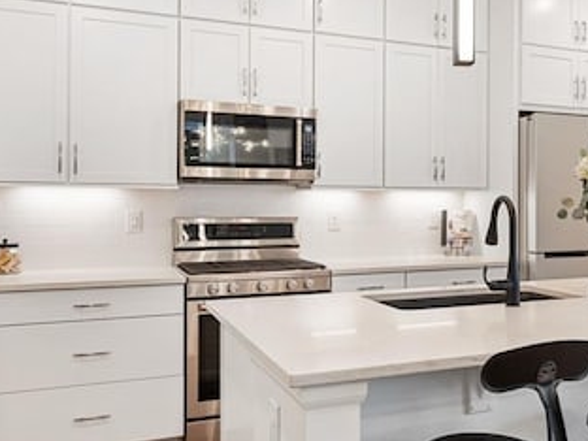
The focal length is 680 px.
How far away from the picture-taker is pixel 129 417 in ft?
11.4

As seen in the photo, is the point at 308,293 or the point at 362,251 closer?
the point at 308,293

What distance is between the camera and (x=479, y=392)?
1968mm

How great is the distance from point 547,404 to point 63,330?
248 centimetres

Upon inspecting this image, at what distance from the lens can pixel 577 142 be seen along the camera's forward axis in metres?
4.15

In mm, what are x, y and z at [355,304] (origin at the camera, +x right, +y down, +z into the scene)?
(219, 293, 2370)

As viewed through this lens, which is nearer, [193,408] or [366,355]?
[366,355]

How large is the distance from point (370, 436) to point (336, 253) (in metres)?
2.52

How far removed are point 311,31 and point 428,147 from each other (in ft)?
3.39

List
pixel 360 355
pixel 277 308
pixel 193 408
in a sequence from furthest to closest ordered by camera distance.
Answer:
1. pixel 193 408
2. pixel 277 308
3. pixel 360 355

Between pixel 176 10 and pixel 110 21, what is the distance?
1.13 ft

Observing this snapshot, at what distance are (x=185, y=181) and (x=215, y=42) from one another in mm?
796

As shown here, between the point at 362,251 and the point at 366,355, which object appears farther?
the point at 362,251

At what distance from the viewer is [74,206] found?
396cm

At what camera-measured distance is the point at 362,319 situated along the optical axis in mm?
2091

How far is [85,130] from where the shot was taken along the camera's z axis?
12.1 feet

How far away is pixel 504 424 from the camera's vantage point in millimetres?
2020

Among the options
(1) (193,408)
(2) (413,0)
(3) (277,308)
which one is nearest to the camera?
(3) (277,308)

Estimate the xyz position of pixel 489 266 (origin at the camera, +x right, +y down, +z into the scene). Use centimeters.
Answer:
(120, 28, 404)

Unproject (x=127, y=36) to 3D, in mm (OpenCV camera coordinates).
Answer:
(-862, -970, 3718)

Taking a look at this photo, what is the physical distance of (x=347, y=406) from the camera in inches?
60.7

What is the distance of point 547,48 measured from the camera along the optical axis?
4.20 metres

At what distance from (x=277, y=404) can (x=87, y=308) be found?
1.94 m
